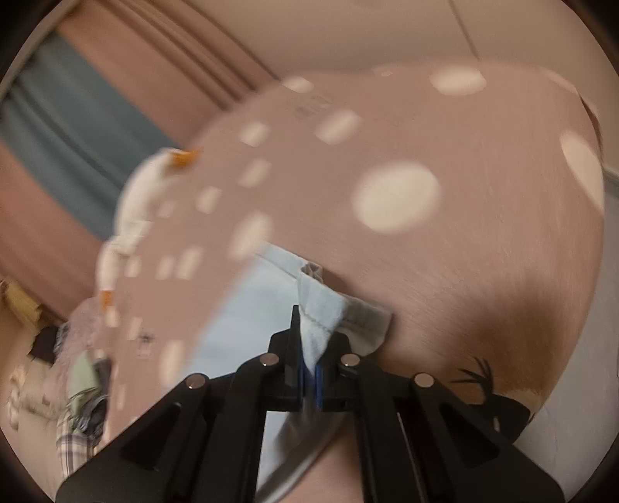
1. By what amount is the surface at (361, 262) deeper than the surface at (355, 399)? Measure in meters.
About 0.090 m
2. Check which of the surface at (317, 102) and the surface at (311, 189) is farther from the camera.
The surface at (317, 102)
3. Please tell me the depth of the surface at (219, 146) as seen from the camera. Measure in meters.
About 0.562 m
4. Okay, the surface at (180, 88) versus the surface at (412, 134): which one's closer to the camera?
The surface at (412, 134)
